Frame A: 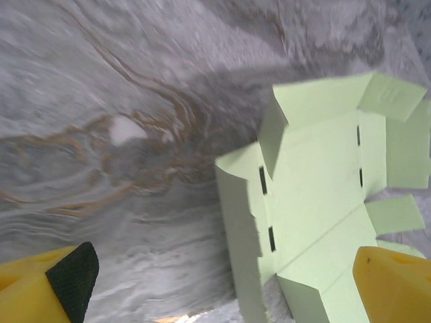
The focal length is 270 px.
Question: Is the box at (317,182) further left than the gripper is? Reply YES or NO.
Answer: NO

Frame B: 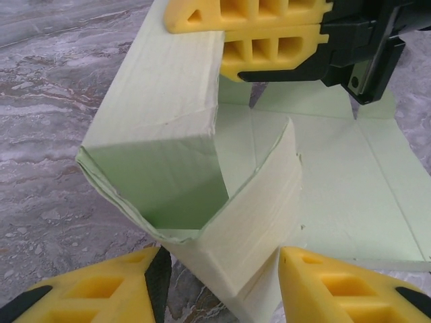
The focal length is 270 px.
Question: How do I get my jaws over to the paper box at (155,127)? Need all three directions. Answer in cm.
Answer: 1.9 centimeters left, 4.9 centimeters up and 0.0 centimeters back

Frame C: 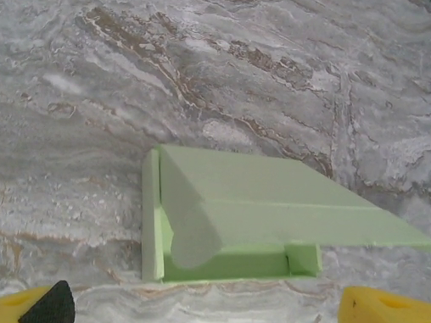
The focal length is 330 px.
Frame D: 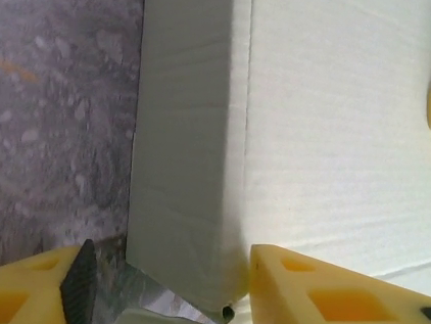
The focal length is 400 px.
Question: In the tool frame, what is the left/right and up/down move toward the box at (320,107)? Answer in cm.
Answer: 4.2 centimeters right and 2.7 centimeters up

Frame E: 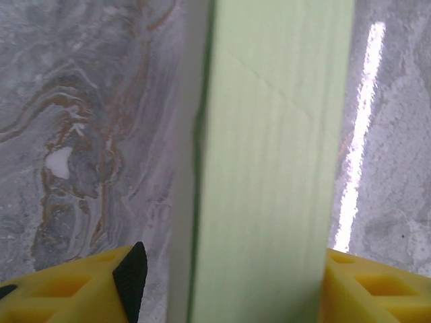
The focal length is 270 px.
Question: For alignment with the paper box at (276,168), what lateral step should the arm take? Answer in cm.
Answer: 1.3 centimeters right

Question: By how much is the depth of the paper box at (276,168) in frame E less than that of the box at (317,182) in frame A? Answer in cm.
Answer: 16.9 centimeters

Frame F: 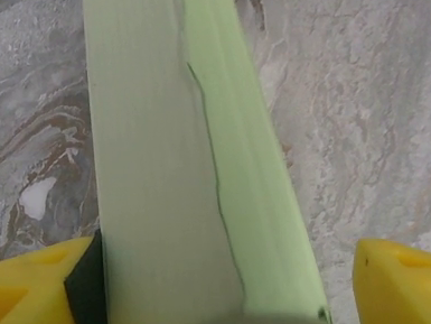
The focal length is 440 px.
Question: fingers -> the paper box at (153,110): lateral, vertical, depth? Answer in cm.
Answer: 1.7 centimeters left, 2.7 centimeters up and 1.8 centimeters forward

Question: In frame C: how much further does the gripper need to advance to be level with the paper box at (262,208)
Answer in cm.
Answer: approximately 9.6 centimeters

